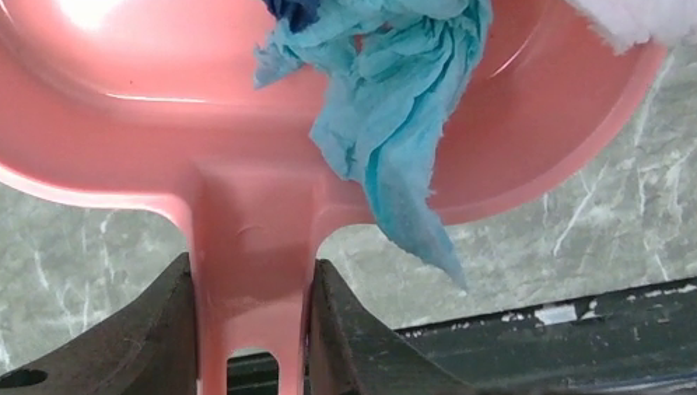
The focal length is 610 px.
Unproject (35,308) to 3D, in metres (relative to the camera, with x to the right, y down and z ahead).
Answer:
(-0.189, 0.067, 0.347)

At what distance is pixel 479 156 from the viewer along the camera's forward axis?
0.124 m

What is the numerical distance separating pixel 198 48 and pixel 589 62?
0.080 meters

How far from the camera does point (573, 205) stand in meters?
0.295

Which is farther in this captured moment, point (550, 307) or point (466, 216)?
point (550, 307)

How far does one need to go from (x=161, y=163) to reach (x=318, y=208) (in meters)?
0.034

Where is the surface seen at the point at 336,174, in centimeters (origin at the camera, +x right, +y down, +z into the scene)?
(-0.3, -0.5, 12.3)

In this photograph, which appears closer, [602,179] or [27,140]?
[27,140]

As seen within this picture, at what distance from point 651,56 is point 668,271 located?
0.239 metres

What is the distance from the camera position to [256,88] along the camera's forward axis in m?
0.134

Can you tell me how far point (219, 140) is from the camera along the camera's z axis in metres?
0.130

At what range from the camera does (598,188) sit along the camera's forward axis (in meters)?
0.289

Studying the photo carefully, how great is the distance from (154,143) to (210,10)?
0.103 feet

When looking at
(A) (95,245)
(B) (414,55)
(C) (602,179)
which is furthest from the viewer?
(A) (95,245)

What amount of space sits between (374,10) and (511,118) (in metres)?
0.041

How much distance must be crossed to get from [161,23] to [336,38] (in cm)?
4.4

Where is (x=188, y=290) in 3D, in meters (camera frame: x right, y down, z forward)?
(-0.030, 0.018, 0.112)

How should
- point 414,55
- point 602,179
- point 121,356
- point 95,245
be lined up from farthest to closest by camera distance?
point 95,245, point 602,179, point 414,55, point 121,356

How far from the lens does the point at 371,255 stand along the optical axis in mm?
315

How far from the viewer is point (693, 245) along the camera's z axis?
0.997 ft

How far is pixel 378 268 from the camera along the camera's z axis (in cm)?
31.9

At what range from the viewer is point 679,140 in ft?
0.905

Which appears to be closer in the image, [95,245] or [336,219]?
[336,219]
